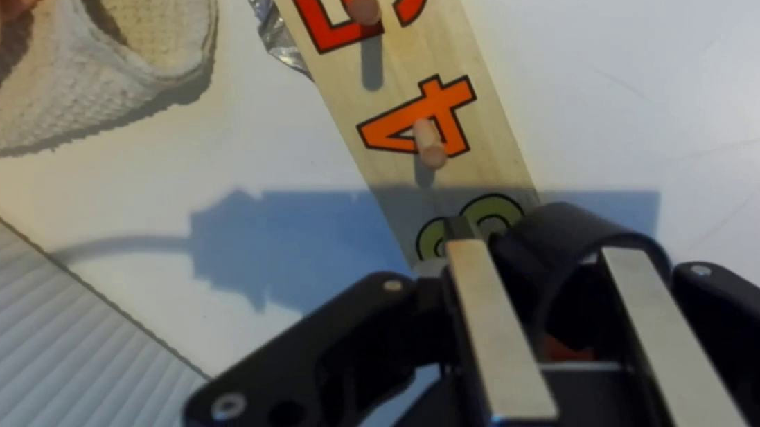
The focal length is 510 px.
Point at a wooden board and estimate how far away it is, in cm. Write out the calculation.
Location: (399, 71)
Edges: (334, 120), (479, 52)
Span in the image = sqrt((479 - 334)^2 + (120 - 52)^2) = 160 px
Actual span ≈ 5.3 cm
Distance from the camera = focal length * actual span / span in the image = 510 * 5.3 / 160 = 16.9 cm
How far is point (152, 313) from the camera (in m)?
0.209
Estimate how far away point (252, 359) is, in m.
0.090
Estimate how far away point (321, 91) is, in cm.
16.8
